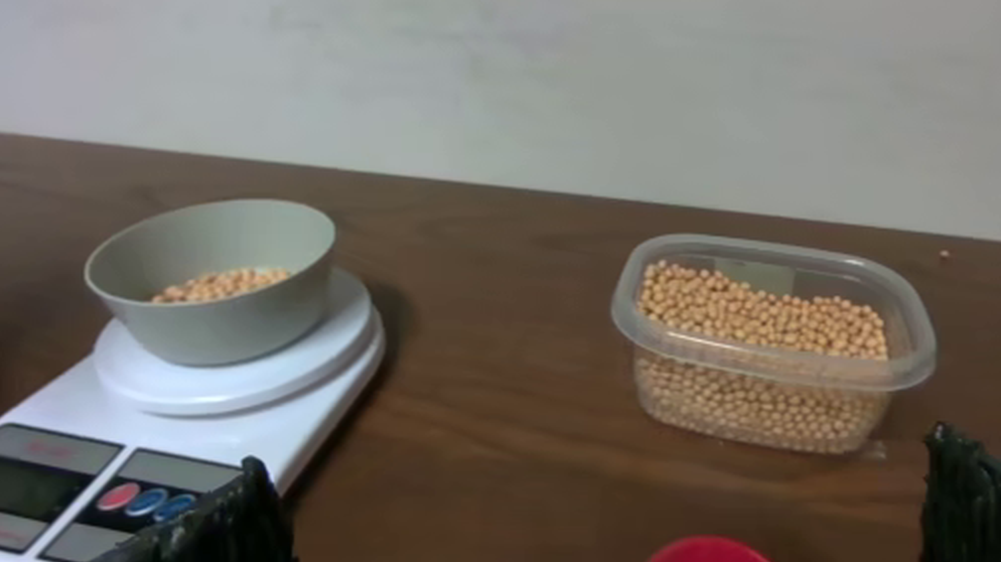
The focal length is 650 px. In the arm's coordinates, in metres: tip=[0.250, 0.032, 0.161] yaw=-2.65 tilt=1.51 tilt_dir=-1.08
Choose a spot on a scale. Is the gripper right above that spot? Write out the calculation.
Scale: at (76, 467)
Where the gripper would land: below the picture
Error right in the picture: about -0.226 m
Error up in the picture: about 0.147 m
Picture right, in the arm's axes = (cos(yaw), sin(yaw)) = (cos(-2.65), sin(-2.65)) = (-0.882, -0.472)
Picture up, in the arm's axes = (-sin(yaw), cos(yaw)) = (0.472, -0.882)
Move = error right * picture right + error up * picture up = -0.226 * (-0.882, -0.472) + 0.147 * (0.472, -0.882) = (0.269, -0.023) m
Goal = tip + move = (0.250, 0.032) + (0.269, -0.023) = (0.519, 0.009) m
Length of the move = sqrt(0.269^2 + (-0.023)^2) = 0.270 m
Lined up (within 0.02 m)? 0.270 >= 0.02, so no
